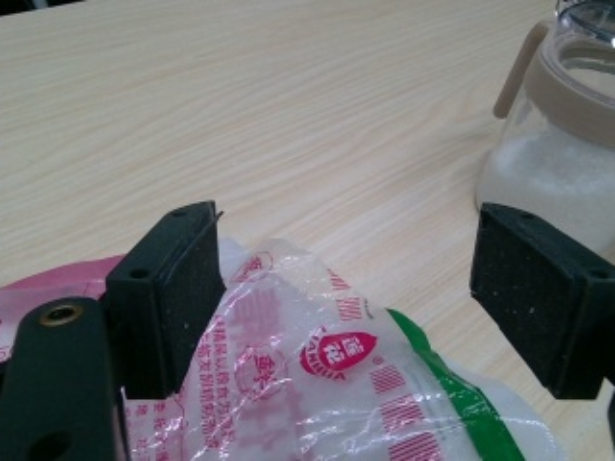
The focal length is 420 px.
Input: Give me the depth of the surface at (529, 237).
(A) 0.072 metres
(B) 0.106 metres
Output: (A)
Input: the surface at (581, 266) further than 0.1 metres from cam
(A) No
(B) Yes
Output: (A)
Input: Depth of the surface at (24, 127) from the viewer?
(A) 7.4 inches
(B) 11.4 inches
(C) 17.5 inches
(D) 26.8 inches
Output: (B)
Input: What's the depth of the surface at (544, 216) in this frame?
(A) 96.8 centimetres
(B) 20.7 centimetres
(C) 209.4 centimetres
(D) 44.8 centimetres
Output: (B)
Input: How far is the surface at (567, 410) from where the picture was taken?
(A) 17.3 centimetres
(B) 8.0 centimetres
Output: (A)
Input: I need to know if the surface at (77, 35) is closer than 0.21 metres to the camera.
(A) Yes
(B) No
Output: (B)
